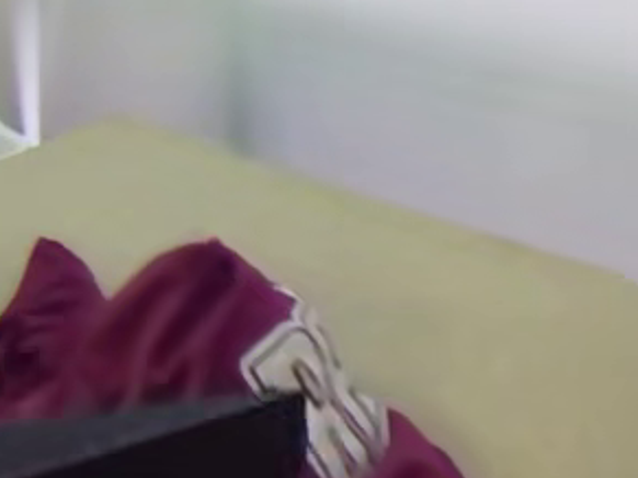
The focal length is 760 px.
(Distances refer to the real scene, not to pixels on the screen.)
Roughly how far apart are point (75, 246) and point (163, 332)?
1.193 feet

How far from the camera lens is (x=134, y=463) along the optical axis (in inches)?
2.81

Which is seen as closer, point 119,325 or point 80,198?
point 119,325

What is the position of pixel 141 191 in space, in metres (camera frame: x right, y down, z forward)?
(-0.180, -0.045, 0.742)

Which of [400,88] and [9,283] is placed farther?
[400,88]

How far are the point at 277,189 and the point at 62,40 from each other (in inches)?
25.56

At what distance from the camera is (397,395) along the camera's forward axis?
1.441 feet

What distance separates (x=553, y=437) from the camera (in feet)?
1.29

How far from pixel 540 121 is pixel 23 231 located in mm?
495

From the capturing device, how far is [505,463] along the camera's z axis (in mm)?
379

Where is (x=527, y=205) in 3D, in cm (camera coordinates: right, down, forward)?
(19.8, -3.3, 70.0)

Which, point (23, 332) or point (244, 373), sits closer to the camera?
point (244, 373)

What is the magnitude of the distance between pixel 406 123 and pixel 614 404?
0.43 m

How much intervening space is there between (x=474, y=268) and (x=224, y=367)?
30.8cm

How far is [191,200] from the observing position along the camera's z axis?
71.7cm

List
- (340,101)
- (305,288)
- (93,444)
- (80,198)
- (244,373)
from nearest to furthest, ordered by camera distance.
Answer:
(93,444)
(244,373)
(305,288)
(80,198)
(340,101)

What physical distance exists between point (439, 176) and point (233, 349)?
0.49 metres

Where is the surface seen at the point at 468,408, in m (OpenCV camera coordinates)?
(0.083, 0.098, 0.422)

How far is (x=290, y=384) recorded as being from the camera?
319mm

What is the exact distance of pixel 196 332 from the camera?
0.32 m

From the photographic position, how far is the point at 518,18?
25.44 inches

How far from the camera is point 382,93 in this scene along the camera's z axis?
78.1 cm

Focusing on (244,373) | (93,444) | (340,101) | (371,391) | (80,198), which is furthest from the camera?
(340,101)
